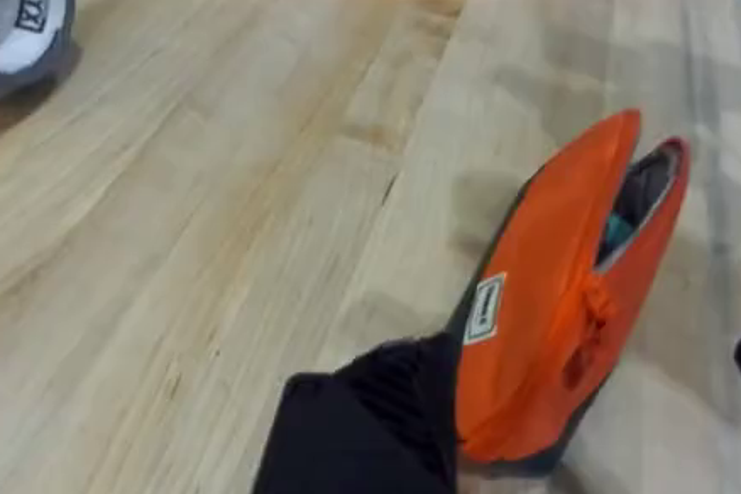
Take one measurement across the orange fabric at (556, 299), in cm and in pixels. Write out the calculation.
Physical size ~ 17.9 cm
Edge pixels: (477, 459), (635, 143)
Size in pixels = sqrt((635 - 477)**2 + (459 - 143)**2) = 353 px
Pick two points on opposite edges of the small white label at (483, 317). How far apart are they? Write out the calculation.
Physical size ~ 3.4 cm
Edge pixels: (478, 340), (494, 276)
Size in pixels = sqrt((494 - 478)**2 + (340 - 276)**2) = 66 px
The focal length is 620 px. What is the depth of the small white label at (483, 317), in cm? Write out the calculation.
Distance = focal length * physical size / size in pixels = 620 * 3.4 / 66 = 31.9 cm
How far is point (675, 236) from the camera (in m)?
0.448
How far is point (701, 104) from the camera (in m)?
0.563
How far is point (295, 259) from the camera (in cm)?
33.9
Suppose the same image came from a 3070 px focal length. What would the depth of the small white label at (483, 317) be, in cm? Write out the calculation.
Distance = focal length * physical size / size in pixels = 3070 * 3.4 / 66 = 158.2 cm
